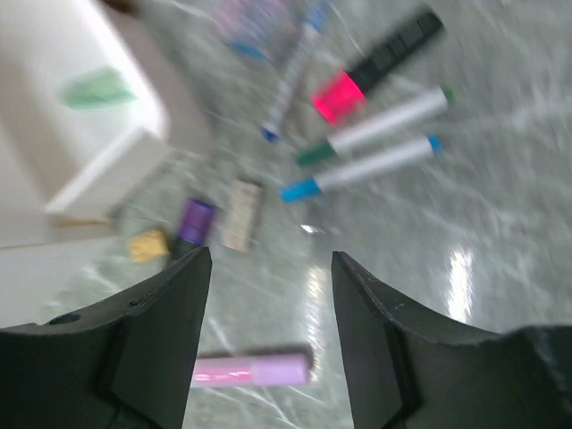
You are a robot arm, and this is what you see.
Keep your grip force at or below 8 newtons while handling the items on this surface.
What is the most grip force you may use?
8 newtons
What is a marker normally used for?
A marker is normally used for writing or drawing.
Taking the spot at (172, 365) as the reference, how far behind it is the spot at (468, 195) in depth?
Roughly 15.5 centimeters
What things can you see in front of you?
I see several pens and markers, a few small block-like items and a white open container on a grey surface.
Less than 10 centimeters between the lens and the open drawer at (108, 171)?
No
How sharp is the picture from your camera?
Blurry, especially toward the left
